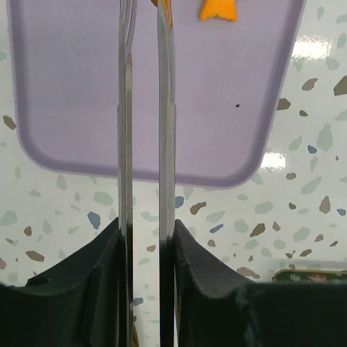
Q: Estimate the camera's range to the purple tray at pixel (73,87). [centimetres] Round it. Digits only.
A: 24
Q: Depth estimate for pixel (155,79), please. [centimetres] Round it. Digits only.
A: 24
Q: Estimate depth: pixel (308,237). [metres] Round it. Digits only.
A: 0.32
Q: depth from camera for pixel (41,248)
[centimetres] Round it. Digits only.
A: 30
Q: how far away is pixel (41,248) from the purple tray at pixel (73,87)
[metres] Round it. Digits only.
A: 0.18
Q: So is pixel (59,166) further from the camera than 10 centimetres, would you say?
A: yes
